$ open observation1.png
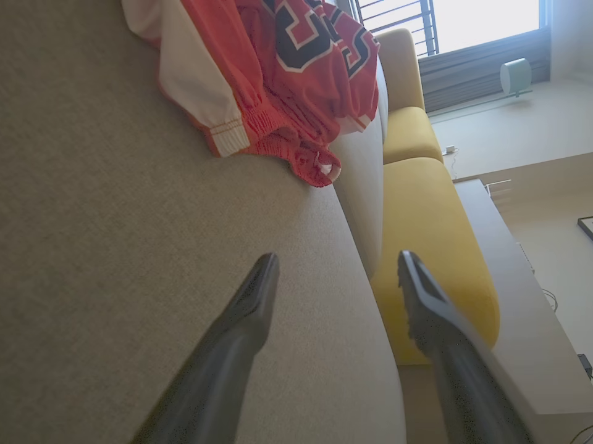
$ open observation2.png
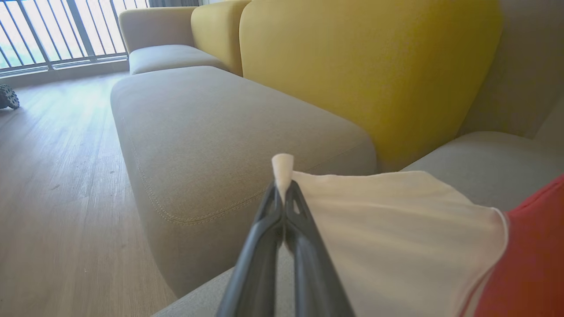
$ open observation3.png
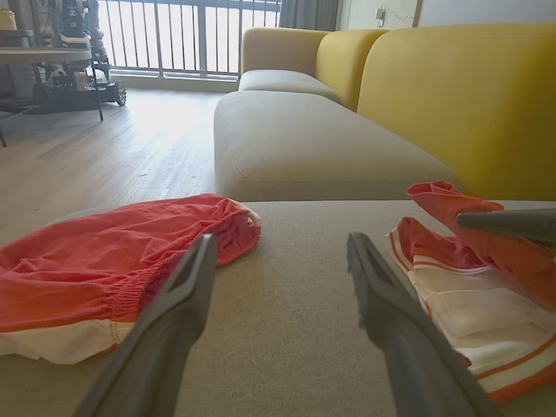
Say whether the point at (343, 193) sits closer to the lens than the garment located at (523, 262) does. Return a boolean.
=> false
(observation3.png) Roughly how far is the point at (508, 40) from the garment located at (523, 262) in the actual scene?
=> 0.72 m or so.
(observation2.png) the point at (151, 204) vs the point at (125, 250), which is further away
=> the point at (125, 250)
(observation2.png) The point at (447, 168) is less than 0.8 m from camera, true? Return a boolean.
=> true
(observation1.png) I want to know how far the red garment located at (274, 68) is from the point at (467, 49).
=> About 3.89 m apart.
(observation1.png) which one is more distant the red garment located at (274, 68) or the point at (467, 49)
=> The point at (467, 49), I'd say.
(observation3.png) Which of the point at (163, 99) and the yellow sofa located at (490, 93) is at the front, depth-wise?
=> That's the yellow sofa located at (490, 93).
